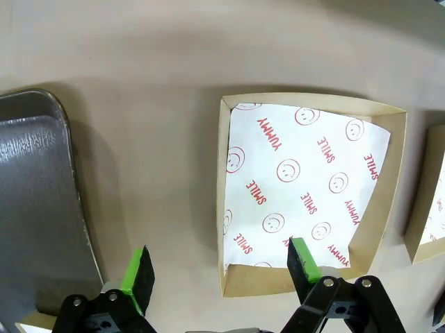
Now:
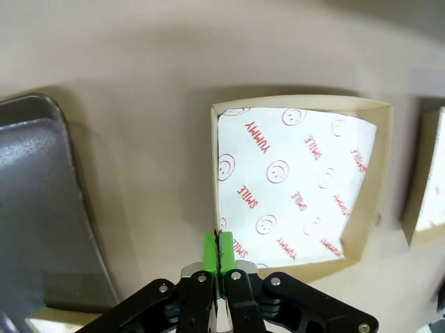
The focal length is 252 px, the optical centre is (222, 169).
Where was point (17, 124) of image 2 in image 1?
[16, 120]
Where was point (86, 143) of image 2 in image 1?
[87, 144]
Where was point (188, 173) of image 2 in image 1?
[193, 180]
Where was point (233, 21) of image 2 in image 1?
[247, 25]
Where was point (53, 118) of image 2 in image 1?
[54, 116]
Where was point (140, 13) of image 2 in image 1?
[151, 11]
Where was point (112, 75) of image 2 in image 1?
[119, 74]
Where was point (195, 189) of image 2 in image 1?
[200, 198]
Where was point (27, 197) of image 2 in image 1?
[22, 197]
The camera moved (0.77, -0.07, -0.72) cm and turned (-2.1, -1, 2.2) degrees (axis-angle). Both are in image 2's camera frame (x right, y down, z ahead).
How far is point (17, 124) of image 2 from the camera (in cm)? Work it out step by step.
Same point in image 1: (16, 120)
Lens distortion: too large to triangulate
Depth ≈ 15.6 cm
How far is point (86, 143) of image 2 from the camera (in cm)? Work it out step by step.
Same point in image 1: (87, 144)
Lens distortion: too large to triangulate
Depth ≈ 17.0 cm
